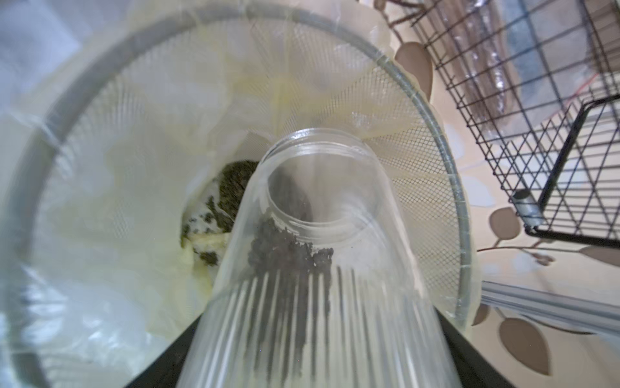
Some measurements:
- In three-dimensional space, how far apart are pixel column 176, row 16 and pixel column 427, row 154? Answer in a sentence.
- The distance from pixel column 176, row 16 to pixel column 427, row 154 is 19.8 centimetres.
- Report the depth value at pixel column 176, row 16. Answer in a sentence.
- The photo places pixel column 176, row 16 at a depth of 11.7 centimetres.
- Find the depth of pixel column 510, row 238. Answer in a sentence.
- In camera coordinates, pixel column 510, row 238 has a depth of 38.7 centimetres.
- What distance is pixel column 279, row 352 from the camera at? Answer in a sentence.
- Along the camera's viewing axis, pixel column 279, row 352 is 5.4 centimetres out.
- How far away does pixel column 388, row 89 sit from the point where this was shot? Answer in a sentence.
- From the lens, pixel column 388, row 89 is about 18.2 centimetres away.
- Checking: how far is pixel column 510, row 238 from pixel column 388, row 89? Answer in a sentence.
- Pixel column 510, row 238 and pixel column 388, row 89 sit about 38.6 centimetres from each other.
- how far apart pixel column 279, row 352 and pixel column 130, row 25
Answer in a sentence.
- Measured in 3D, the distance from pixel column 279, row 352 to pixel column 130, row 25 is 14.7 centimetres.
